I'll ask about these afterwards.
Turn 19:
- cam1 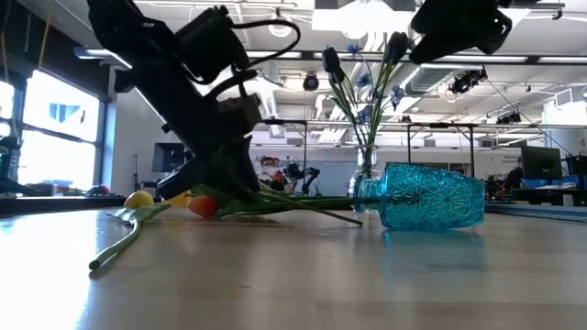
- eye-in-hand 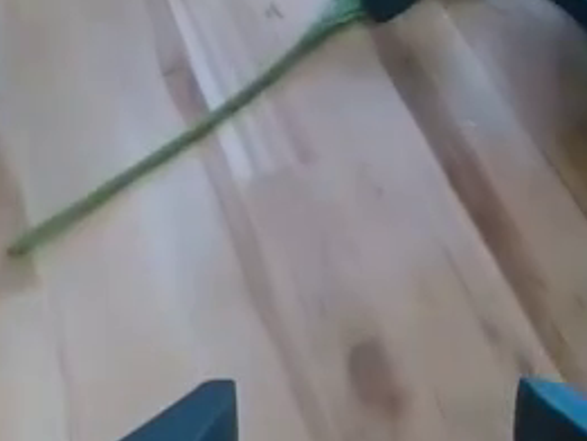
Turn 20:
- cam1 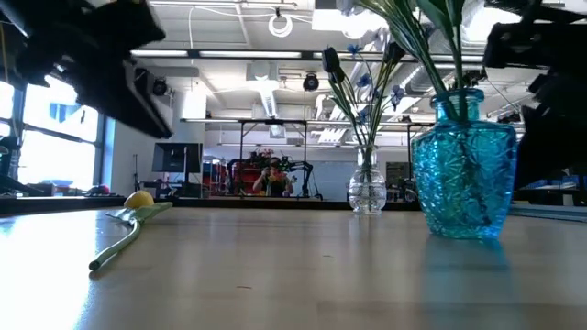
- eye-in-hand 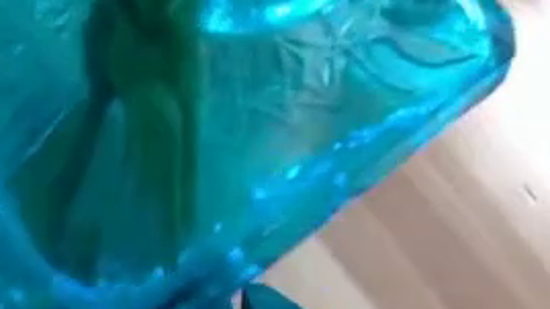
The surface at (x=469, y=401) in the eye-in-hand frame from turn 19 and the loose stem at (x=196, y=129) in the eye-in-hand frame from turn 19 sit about 7.2 inches from each other.
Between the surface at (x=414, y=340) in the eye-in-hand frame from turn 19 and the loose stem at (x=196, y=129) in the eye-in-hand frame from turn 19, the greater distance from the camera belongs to the loose stem at (x=196, y=129) in the eye-in-hand frame from turn 19.
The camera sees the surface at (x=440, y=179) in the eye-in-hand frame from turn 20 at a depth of 7.6 inches.
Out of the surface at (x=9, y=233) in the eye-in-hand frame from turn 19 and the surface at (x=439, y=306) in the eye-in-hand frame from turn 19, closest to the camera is the surface at (x=439, y=306) in the eye-in-hand frame from turn 19.
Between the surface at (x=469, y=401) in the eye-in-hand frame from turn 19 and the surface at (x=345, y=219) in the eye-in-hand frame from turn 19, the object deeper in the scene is the surface at (x=345, y=219) in the eye-in-hand frame from turn 19.
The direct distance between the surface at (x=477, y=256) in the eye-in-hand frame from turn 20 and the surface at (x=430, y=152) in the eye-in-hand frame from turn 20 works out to 1.2 inches.
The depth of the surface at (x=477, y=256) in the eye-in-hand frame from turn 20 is 7.4 inches.
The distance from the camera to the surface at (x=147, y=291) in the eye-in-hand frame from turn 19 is 12.1 inches.
